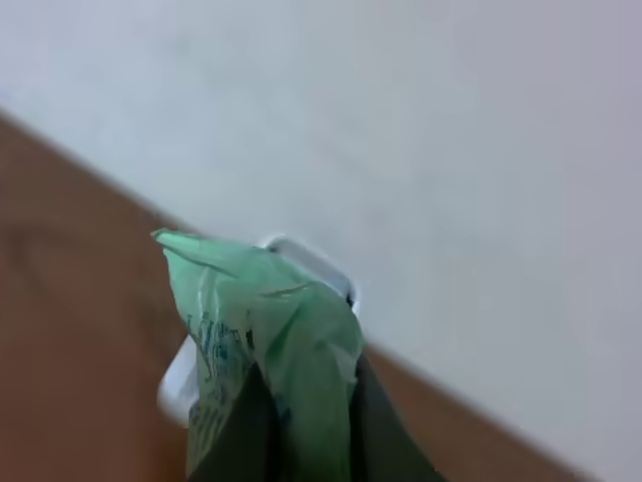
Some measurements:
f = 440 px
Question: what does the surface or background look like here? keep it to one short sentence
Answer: it's a blurry brown surface next to a plain whitish area.

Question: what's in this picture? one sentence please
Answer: a crumpled green packet is at the dark gripper's fingers, with a white object partly hidden behind it and a blurry brown and pale background.

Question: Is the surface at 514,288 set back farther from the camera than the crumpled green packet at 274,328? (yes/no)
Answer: Yes

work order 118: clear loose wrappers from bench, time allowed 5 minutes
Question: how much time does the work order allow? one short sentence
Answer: the work order allows 5 minutes.

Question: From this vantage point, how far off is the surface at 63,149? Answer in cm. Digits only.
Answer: 37.6

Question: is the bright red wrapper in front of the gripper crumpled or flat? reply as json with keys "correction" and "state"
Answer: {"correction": "the wrapper is green, not red", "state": "crumpled"}

